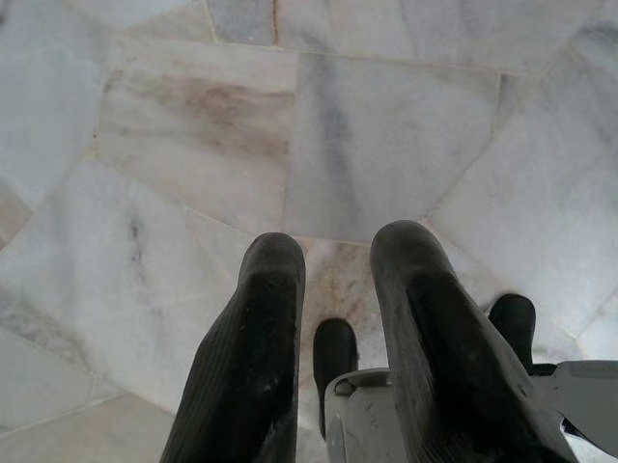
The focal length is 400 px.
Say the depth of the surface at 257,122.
About 66.1 centimeters.

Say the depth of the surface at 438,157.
About 65.2 centimeters.

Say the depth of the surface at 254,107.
About 66.3 centimeters.

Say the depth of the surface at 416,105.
About 65.8 centimeters.

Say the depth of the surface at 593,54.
About 66.2 centimeters.

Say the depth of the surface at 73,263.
About 65.0 centimeters.

